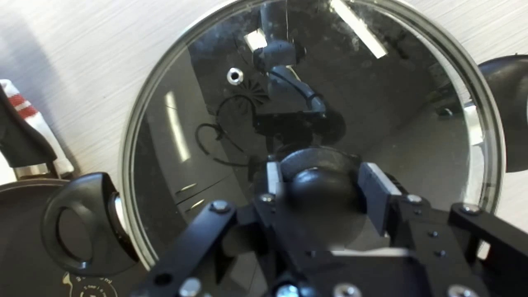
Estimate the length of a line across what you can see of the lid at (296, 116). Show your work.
True span ~ 23.5 cm
Edges: (124, 144), (487, 86)
Span in pixels = sqrt((487 - 124)**2 + (144 - 86)**2) = 368 px
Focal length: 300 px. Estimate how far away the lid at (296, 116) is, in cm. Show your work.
Depth = focal length * true span / span in pixels = 300 * 23.5 / 368 = 19.2 cm
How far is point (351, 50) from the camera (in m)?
0.187
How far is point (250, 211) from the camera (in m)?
0.126
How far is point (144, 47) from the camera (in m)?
0.318
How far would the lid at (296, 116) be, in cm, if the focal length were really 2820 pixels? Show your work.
Depth = focal length * true span / span in pixels = 2820 * 23.5 / 368 = 180.1 cm
